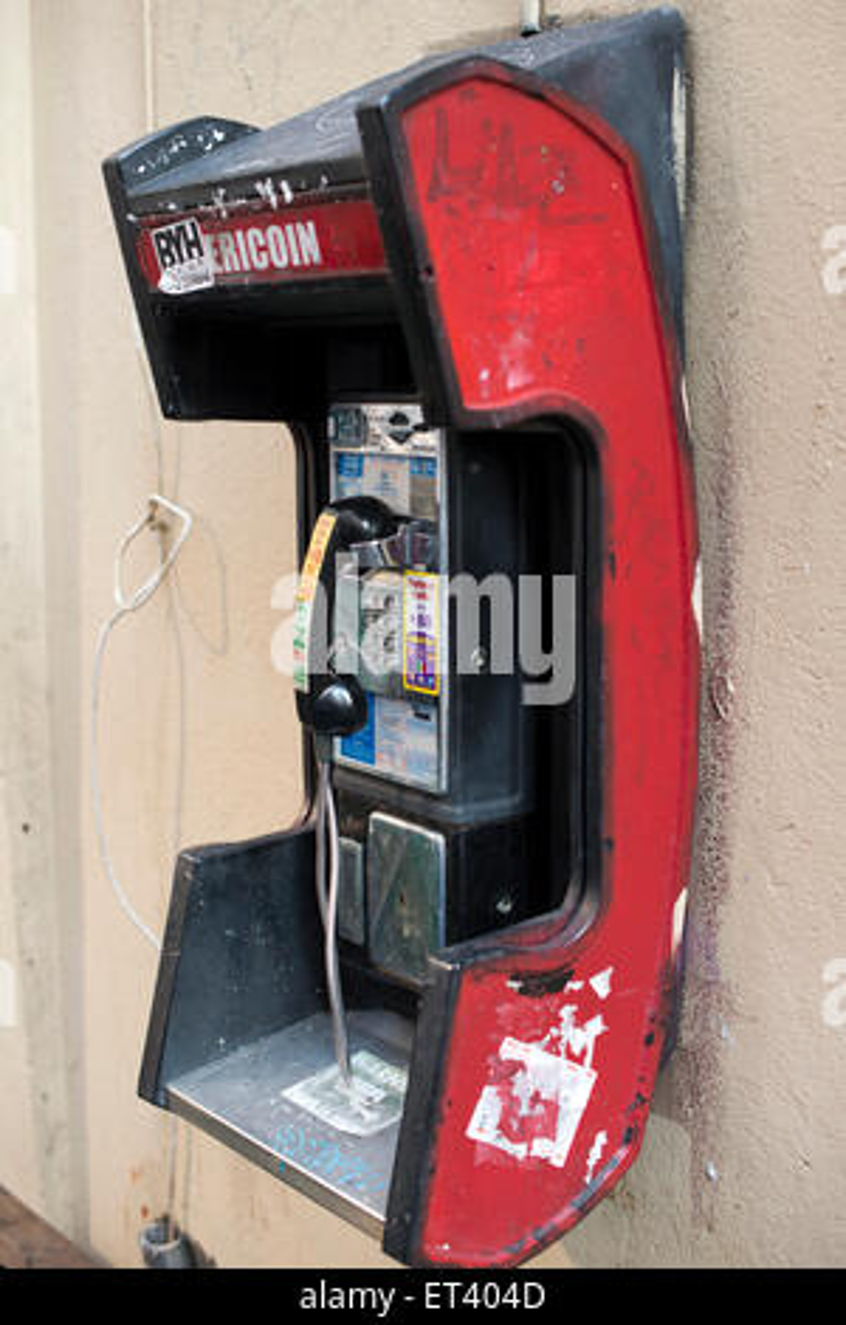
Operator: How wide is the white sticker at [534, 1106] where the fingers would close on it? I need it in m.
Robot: 0.09 m.
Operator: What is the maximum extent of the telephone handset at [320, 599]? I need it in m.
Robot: 0.20 m.
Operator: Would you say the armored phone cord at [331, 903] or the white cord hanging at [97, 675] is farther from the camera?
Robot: The white cord hanging.
